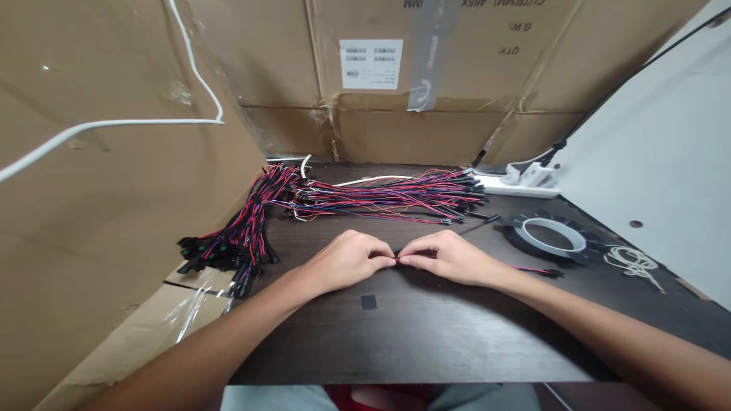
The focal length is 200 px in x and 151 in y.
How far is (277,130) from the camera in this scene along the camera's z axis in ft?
1.545

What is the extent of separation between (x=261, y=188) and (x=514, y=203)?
0.531m

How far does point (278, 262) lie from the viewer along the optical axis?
29.0cm

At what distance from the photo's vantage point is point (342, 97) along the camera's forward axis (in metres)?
0.384

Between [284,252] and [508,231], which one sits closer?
[284,252]

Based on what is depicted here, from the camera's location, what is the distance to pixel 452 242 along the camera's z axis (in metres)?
0.222

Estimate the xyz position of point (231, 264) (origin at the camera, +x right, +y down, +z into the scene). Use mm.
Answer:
(-187, 111, 272)

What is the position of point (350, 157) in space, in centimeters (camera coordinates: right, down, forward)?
(-4.0, -17.4, 53.1)

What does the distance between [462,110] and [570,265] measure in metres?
0.392

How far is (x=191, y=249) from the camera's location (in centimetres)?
25.7

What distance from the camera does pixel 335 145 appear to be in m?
0.489

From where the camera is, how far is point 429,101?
1.217 feet

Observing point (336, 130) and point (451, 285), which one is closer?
point (451, 285)

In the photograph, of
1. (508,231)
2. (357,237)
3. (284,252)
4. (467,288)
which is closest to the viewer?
(357,237)

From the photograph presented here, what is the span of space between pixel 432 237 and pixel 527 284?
0.353ft

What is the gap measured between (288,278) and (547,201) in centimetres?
52.3

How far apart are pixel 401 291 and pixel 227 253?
0.802ft

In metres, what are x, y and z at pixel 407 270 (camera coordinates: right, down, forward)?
(0.059, 0.122, 0.273)

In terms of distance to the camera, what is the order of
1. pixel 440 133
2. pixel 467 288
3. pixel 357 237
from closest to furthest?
1. pixel 357 237
2. pixel 467 288
3. pixel 440 133

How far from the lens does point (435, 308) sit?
23.4 cm

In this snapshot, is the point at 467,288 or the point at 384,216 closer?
the point at 467,288

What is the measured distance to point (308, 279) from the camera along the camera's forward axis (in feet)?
0.642

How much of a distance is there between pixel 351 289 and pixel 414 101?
0.438m
